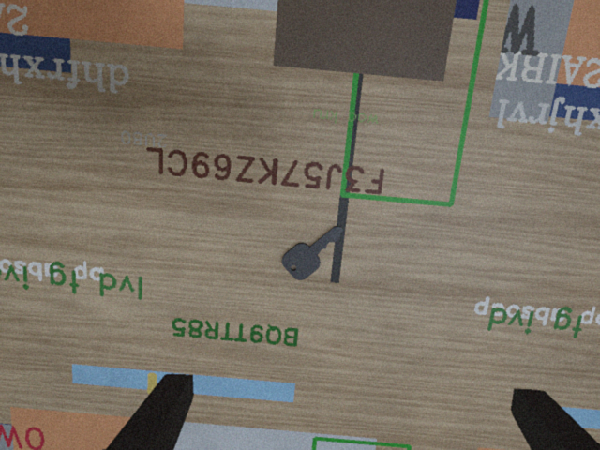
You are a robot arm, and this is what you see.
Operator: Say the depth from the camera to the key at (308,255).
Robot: Approximately 32.0 cm.
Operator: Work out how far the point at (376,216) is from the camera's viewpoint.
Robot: Roughly 31.5 cm from the viewpoint.
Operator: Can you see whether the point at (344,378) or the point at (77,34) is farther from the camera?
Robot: the point at (344,378)
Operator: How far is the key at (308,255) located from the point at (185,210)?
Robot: Somewhere around 9.1 cm.
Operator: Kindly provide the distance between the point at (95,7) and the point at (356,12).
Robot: About 16.2 cm, straight-line.
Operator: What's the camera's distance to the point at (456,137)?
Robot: It's 30.2 cm away.
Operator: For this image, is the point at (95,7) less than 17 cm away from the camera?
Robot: No
